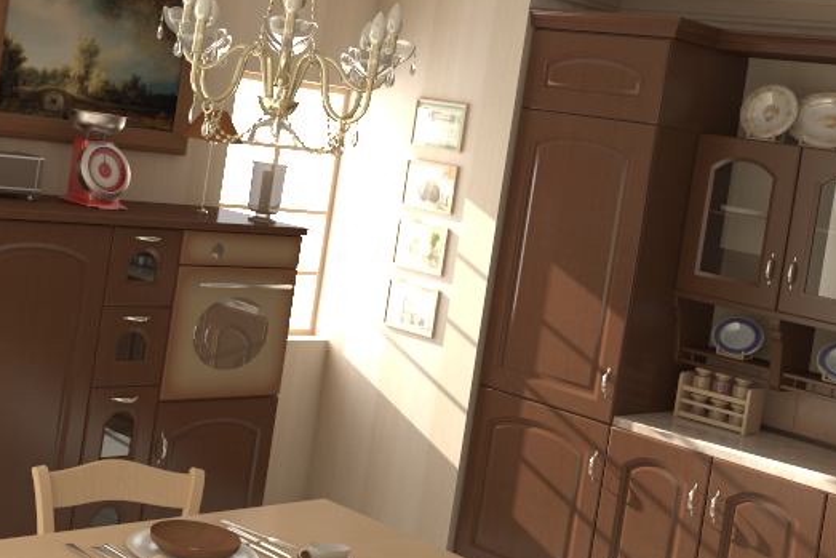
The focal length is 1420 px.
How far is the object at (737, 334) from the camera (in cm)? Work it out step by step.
Endpoints: (711, 338), (764, 338)
Actual span ≈ 19.7 cm
Span in the image = 764 - 711 = 53 px
Distance = focal length * actual span / span in the image = 1420 * 19.7 / 53 = 527.8 cm
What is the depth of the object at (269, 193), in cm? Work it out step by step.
Endpoints: (269, 162), (262, 218)
Actual span ≈ 21.3 cm
Span in the image = sqrt((269 - 262)^2 + (218 - 162)^2) = 56 px
Distance = focal length * actual span / span in the image = 1420 * 21.3 / 56 = 540.1 cm
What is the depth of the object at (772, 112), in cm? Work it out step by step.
Endpoints: (740, 112), (797, 112)
Actual span ≈ 21.6 cm
Span in the image = 797 - 740 = 57 px
Distance = focal length * actual span / span in the image = 1420 * 21.6 / 57 = 538.1 cm
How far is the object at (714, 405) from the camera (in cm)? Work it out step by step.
Endpoints: (677, 389), (761, 411)
Actual span ≈ 33.0 cm
Span in the image = sqrt((761 - 677)^2 + (411 - 389)^2) = 87 px
Distance = focal length * actual span / span in the image = 1420 * 33.0 / 87 = 538.6 cm
